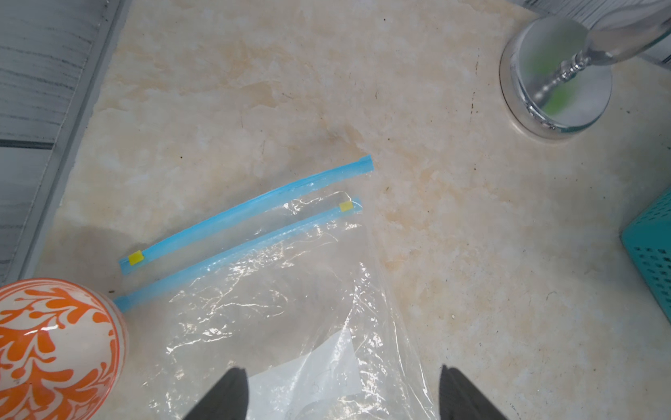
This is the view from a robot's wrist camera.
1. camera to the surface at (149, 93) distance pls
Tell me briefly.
About 282 mm.
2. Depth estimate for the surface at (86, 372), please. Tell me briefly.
It's about 207 mm away.
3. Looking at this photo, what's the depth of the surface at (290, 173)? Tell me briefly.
The camera is 294 mm from the surface at (290, 173).
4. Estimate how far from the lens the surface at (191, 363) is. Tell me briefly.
254 mm.
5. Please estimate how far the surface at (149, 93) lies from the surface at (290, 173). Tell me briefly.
Roughly 162 mm in a straight line.
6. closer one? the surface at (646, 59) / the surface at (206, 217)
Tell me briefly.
Pretty sure it's the surface at (206, 217).
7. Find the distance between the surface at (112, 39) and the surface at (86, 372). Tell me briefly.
295 mm
